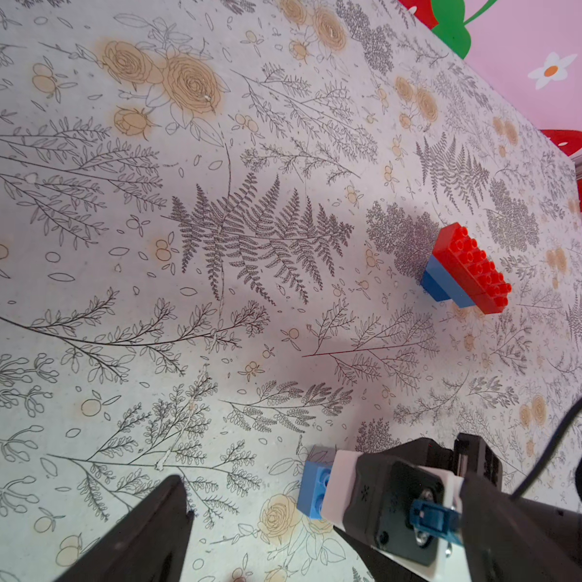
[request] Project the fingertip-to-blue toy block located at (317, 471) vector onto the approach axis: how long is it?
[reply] approximately 3.8 in
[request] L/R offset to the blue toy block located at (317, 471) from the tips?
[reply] left 0.3 in
